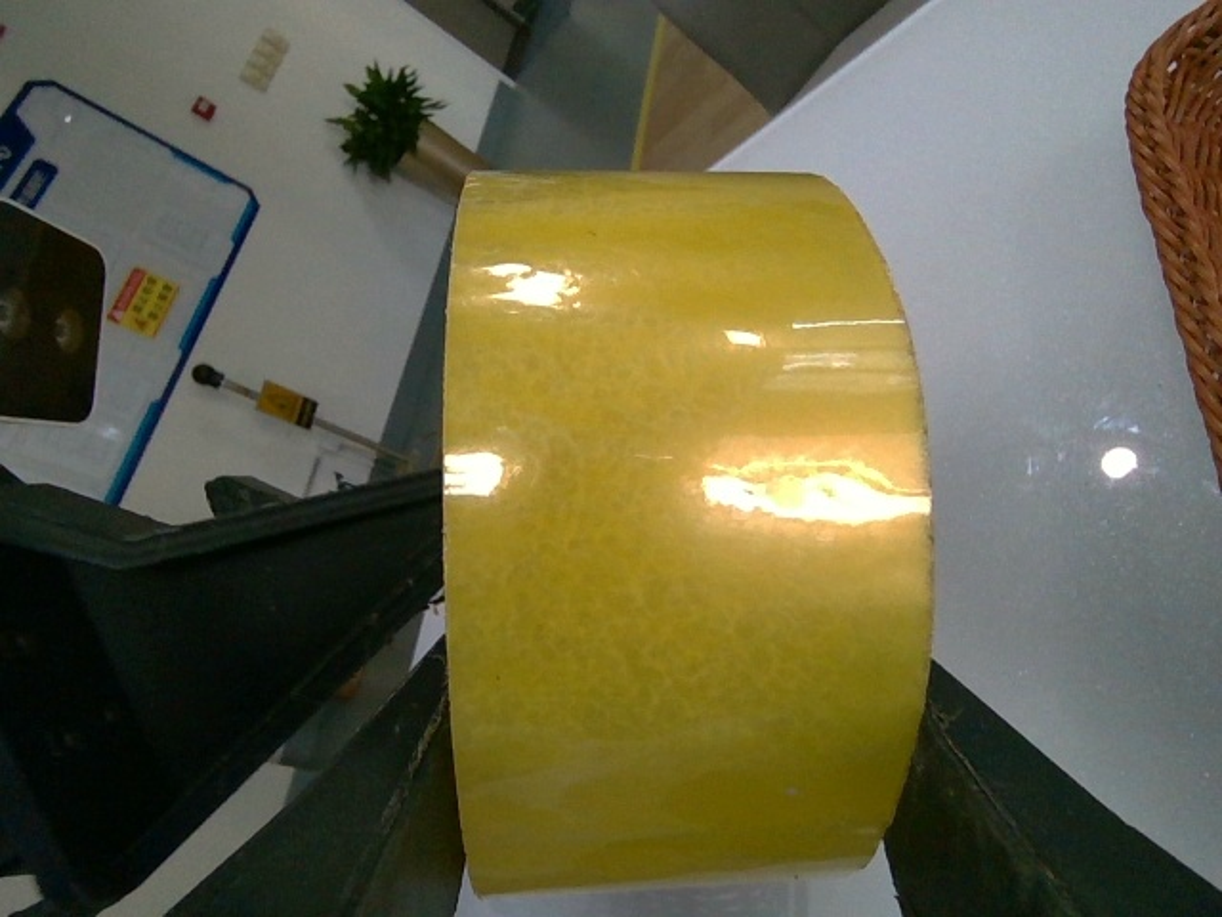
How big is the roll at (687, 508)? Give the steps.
Actual span ≈ 8.3 cm
Edges: (681, 174), (694, 877)
Apparent span = sqrt((694 - 681)^2 + (877 - 174)^2) = 703 px
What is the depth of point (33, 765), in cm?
11.0
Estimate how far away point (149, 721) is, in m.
0.117
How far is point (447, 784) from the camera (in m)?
0.075
